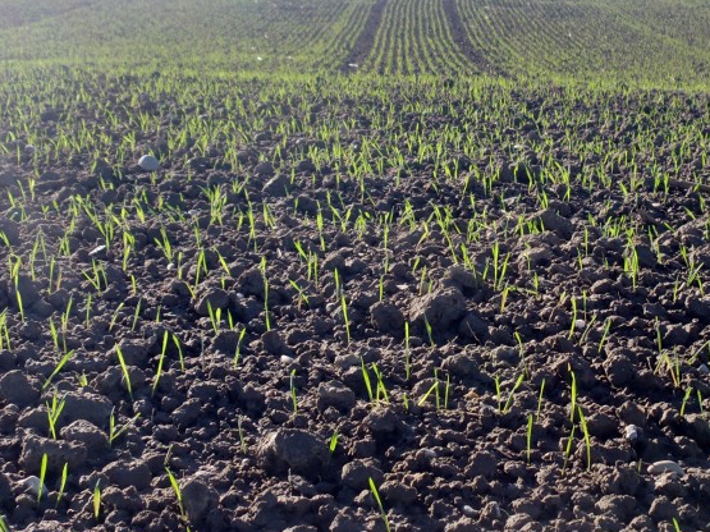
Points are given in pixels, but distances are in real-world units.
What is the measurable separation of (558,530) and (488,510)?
0.65 ft

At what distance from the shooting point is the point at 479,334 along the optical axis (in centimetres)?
340

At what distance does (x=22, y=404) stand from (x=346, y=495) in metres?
1.18

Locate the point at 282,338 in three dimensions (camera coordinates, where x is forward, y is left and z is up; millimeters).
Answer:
(3320, 292, -289)

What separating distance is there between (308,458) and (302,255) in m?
1.59

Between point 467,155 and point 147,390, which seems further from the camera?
point 467,155

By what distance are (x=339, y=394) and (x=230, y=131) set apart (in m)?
4.69

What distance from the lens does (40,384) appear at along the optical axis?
9.57 ft

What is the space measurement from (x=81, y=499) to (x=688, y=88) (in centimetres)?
1156

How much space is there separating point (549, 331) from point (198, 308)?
147cm

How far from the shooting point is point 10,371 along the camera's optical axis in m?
2.94

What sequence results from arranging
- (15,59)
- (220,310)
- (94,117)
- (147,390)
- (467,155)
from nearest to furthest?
1. (147,390)
2. (220,310)
3. (467,155)
4. (94,117)
5. (15,59)

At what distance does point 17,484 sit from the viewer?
93.8 inches

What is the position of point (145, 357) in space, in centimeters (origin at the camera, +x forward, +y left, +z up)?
(315, 80, -35)

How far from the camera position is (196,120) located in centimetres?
741

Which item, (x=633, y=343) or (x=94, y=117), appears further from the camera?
(x=94, y=117)

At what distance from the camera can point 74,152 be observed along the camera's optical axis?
20.0 feet

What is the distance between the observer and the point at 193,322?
349cm

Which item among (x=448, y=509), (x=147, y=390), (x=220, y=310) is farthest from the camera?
(x=220, y=310)

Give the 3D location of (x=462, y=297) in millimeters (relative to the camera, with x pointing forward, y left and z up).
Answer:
(3501, -451, -132)

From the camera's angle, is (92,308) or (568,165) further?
(568,165)

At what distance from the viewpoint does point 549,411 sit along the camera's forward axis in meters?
2.83

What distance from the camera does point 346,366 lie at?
3103mm
